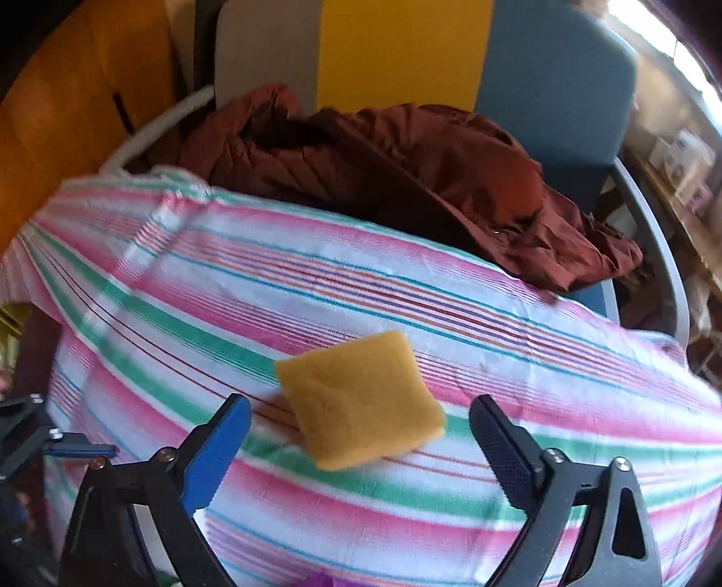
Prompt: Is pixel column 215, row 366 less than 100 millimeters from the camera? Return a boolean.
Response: False

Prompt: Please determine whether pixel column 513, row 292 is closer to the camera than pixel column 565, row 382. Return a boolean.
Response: False

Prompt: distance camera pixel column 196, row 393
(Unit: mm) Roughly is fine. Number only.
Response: 146

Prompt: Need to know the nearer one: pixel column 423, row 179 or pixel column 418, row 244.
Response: pixel column 418, row 244

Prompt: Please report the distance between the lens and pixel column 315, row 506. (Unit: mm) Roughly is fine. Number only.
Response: 122

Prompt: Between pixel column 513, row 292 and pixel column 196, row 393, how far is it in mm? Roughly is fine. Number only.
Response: 226

